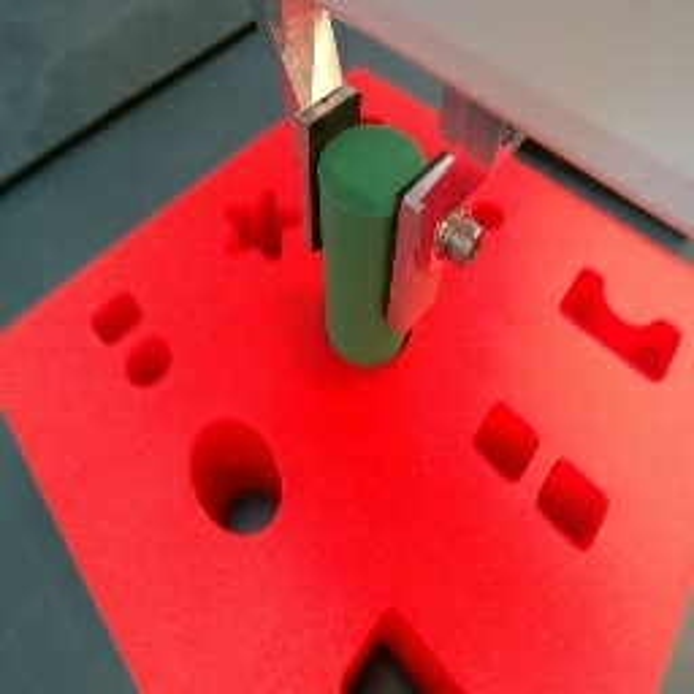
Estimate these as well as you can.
What is the direct line distance between the spot at pixel x=207, y=25 and the spot at pixel x=492, y=88? (Unit: m) Roughly is fine. Answer in a sentence.
The spot at pixel x=207, y=25 and the spot at pixel x=492, y=88 sit about 0.37 meters from each other.
Taking 0.3 meters as the threshold, is the spot at pixel x=20, y=584 beyond it from the camera?
No.
What is the distance between the camera and the spot at pixel x=207, y=25? (Unit: m) Roughly is fine. Answer in a sentence.
From where the picture was taken, the spot at pixel x=207, y=25 is about 0.36 meters away.
Taking the spot at pixel x=402, y=258 as the closer one, how much farther is the spot at pixel x=581, y=418? (Unit: m) Roughly is fine. Answer in a sentence.
Relative to the spot at pixel x=402, y=258, the spot at pixel x=581, y=418 is further back by 0.03 meters.
Which is the closer of the two, the spot at pixel x=492, y=88 or the spot at pixel x=302, y=112? Answer in a sentence.
Of the spot at pixel x=492, y=88 and the spot at pixel x=302, y=112, nearest the camera position is the spot at pixel x=492, y=88.
What's the camera depth reading for the spot at pixel x=516, y=611? (Unit: m) Roughly is fine. Answer in a sentence.
The spot at pixel x=516, y=611 has a depth from the camera of 0.12 meters.
What is the distance between the spot at pixel x=402, y=258 and the spot at pixel x=516, y=611, measured point to point? (Unit: m) Roughly is fine. Answer in a sentence.
The straight-line distance between the spot at pixel x=402, y=258 and the spot at pixel x=516, y=611 is 0.08 meters.
